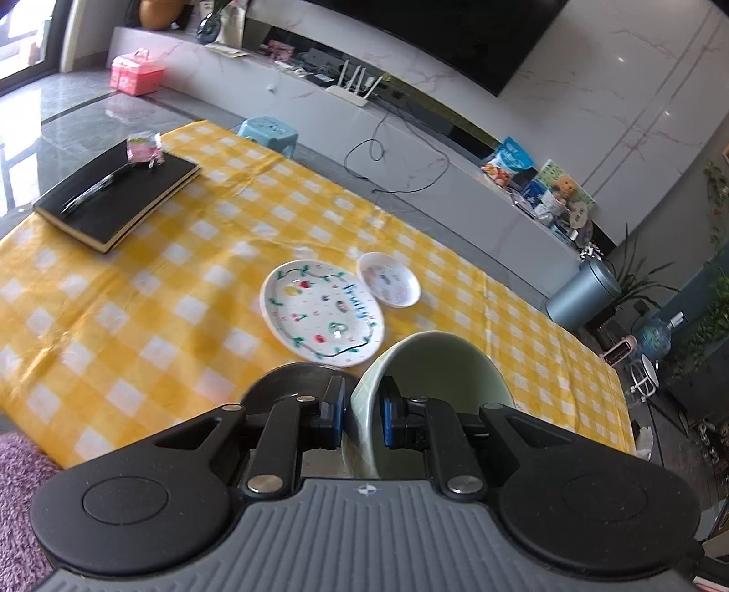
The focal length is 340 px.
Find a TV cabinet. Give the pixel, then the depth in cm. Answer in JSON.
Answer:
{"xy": [410, 150], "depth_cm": 140.9}

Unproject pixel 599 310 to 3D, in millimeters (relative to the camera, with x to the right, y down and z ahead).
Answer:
(1199, 33, 1448)

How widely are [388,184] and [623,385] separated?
1.886m

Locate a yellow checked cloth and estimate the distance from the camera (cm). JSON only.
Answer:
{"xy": [159, 309], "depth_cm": 28.4}

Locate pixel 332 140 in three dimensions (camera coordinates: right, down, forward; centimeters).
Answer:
(-15.1, -75.8, 144.2)

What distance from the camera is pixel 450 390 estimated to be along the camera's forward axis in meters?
0.167

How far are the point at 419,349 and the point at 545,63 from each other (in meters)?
1.754

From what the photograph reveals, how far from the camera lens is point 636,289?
1.574 m

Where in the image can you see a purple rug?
(17,500)

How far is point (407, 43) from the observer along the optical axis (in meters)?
1.208

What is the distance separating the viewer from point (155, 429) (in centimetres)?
22.0

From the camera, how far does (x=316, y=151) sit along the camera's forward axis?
148.7 cm

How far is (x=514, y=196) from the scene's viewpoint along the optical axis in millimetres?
1553

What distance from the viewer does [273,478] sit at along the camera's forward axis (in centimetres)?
6.1

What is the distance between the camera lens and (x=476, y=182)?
1.438 m

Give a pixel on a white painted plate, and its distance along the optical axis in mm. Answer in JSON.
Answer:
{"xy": [320, 311], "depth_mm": 375}

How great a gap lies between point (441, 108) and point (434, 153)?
32.9 cm

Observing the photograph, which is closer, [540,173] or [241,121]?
[241,121]

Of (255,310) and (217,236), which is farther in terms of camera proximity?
(217,236)

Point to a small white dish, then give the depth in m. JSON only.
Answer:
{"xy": [387, 278], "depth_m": 0.472}

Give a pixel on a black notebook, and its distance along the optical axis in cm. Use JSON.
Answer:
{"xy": [118, 196], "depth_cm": 30.7}

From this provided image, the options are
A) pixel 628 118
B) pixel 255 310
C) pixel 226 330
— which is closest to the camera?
pixel 226 330

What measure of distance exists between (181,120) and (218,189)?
1.194 meters
